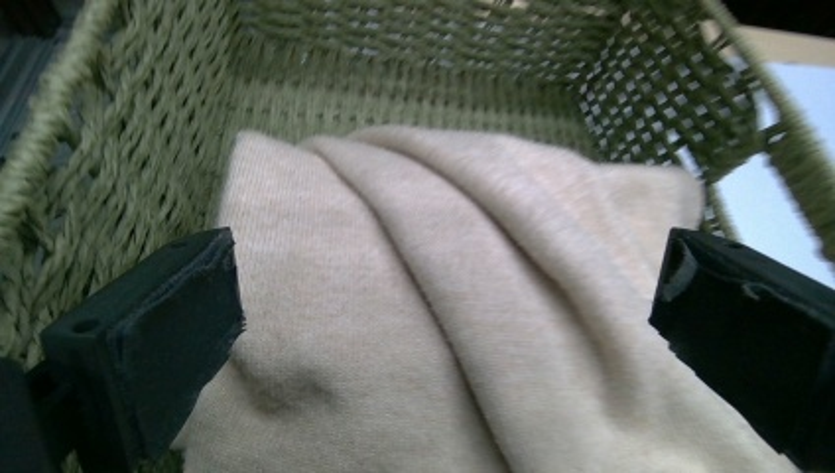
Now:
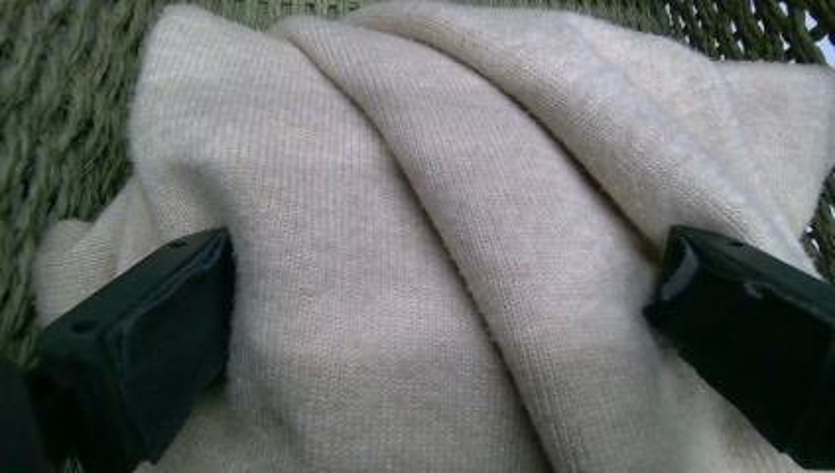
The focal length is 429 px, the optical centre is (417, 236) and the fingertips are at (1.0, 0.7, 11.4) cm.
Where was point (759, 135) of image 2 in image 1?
[632, 211]
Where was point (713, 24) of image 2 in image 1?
[619, 133]
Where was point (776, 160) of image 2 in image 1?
[646, 229]
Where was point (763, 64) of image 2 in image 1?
[632, 166]
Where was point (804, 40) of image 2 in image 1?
[671, 147]
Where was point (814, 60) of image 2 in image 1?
[675, 161]
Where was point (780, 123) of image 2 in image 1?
[647, 204]
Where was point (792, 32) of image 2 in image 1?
[664, 141]
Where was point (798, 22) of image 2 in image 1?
[668, 136]
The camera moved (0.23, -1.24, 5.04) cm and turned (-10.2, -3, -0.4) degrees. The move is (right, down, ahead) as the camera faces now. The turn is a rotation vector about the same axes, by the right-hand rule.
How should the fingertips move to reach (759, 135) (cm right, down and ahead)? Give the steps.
Match in image 1: (632, 211)
Lens distortion: small
Corrected for the turn = (632, 211) rotated by (10.2, 3, 0.4) degrees = (668, 133)
Parallax in x = 668 - 759 = -91 px
Pixels from centre = 668 - 417 = 251 px
Depth = (focal length * move right - pixels from centre * move ahead) / parallax = (429 * 0.23 - 251 * 5.04) / (-91) = (98.67 - 1265.04) / (-91) = -1166.37 / (-91) = 12.8 cm
Right of the camera = (x - centre x) * depth / focal length = (759 - 417) * 12.8 / 429 = 10.2 cm
Down from the camera = (y - centre y) * depth / focal length = (135 - 236) * 12.8 / 429 = -3.0 cm
Offset = (right, down, depth) - fingertips = (10.2, -3.0, 12.8) - (1.0, 0.7, 11.4) = (9.2, -3.7, 1.4) cm
Between the fingers? no
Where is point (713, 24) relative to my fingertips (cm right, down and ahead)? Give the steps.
Match in image 1: (619, 133)
Lens distortion: small
Corrected for the turn = (619, 133) rotated by (10.2, 3, 0.4) degrees = (662, 45)
Parallax in x = 662 - 713 = -51 px
Pixels from centre = 662 - 417 = 245 px
Depth = (focal length * move right - pixels from centre * move ahead) / parallax = (429 * 0.23 - 245 * 5.04) / (-51) = (98.67 - 1234.8) / (-51) = -1136.13 / (-51) = 22.3 cm
Right of the camera ~ 15.6 cm
Down from the camera ~ -11.2 cm
Offset = (right, down, depth) - fingertips = (15.6, -11.2, 22.3) - (1.0, 0.7, 11.4) = (14.6, -11.9, 10.9) cm
Between the fingers? no
